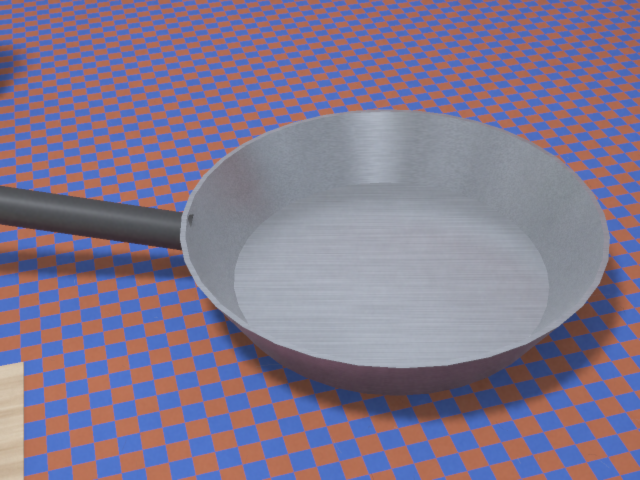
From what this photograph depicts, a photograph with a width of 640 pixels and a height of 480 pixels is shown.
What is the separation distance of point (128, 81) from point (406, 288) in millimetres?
338

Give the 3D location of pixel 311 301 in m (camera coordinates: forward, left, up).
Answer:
(0.524, 0.005, -0.035)

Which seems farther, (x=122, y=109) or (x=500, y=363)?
(x=122, y=109)

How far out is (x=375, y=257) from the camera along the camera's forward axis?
55.5 centimetres

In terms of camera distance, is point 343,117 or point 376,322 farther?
point 343,117

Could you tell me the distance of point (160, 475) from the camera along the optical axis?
435 millimetres

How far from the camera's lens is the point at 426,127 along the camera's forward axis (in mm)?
609

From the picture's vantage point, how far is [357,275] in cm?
54.2

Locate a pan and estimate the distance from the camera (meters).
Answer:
[373, 245], 0.564 meters

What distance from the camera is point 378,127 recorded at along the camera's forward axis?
613 mm

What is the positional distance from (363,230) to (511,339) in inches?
4.95

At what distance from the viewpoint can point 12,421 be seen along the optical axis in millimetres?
462

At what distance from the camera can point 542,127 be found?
0.678 metres

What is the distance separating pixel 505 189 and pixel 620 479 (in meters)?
0.216

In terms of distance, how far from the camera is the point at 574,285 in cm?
49.7

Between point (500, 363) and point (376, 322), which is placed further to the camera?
point (376, 322)

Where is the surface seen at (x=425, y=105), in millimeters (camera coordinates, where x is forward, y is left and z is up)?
(707, -82, 104)

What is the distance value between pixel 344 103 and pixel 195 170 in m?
0.140
